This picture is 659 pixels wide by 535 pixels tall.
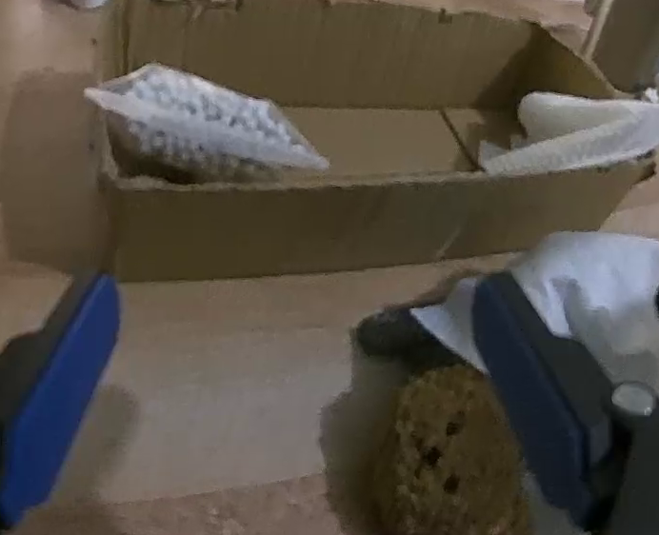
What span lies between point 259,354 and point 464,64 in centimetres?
21.6

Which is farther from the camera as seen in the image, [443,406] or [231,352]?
[231,352]

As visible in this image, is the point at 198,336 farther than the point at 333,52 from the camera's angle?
No

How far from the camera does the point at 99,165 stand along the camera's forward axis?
18.5cm

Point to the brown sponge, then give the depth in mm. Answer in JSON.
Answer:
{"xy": [446, 468], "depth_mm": 182}

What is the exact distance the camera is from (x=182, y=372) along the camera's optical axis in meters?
0.22

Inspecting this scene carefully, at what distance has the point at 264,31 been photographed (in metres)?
0.28

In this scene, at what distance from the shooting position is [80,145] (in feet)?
0.88

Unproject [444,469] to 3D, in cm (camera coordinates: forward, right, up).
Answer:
(18.2, 3.7, -6.8)

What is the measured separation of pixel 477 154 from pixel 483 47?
66mm

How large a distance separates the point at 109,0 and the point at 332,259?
0.15 metres

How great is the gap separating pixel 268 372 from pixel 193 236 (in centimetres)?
6.1

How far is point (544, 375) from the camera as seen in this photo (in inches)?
3.48

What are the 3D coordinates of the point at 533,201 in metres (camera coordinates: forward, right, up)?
(0.247, 0.090, 0.026)

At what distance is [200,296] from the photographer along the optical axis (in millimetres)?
238

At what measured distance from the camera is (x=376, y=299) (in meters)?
0.26

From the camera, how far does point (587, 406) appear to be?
0.08 meters

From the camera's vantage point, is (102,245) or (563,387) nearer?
(563,387)
